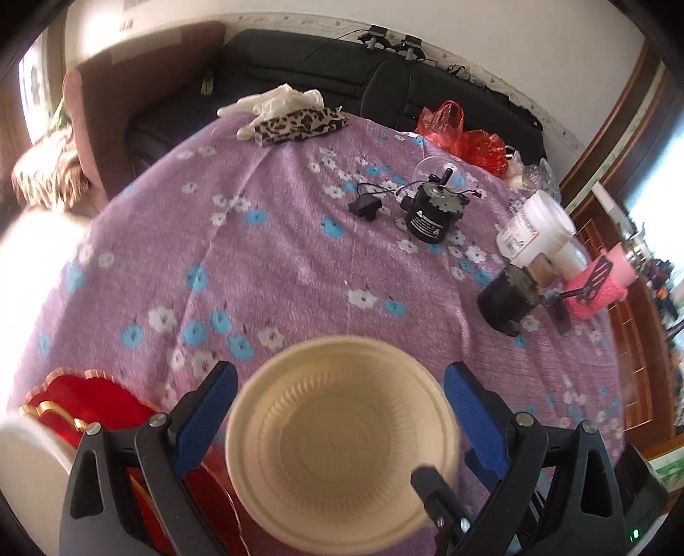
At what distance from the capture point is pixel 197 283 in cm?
20.2

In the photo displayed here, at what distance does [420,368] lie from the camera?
0.541ft

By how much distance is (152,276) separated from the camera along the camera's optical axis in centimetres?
19.1

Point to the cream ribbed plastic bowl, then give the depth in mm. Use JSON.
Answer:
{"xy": [342, 445], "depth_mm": 169}

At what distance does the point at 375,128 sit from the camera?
0.431 m

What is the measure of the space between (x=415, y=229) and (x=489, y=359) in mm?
169

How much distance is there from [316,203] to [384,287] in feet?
0.408

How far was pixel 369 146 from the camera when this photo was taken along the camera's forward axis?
1.278 feet

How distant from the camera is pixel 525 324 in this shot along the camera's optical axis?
26.6 centimetres

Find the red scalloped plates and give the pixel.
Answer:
[86,406]

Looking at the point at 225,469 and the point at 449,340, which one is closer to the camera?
the point at 225,469

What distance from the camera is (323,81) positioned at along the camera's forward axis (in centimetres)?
95.1

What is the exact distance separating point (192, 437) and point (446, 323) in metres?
0.230

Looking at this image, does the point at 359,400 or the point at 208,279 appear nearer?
the point at 359,400

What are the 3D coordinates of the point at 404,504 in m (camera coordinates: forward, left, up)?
(0.129, -0.043, -0.145)

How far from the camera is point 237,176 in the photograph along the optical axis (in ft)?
0.925

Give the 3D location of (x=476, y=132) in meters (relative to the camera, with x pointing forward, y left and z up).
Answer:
(0.845, -0.562, 0.651)

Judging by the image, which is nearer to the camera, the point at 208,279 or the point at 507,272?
the point at 208,279

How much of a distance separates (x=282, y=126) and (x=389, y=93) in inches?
36.80
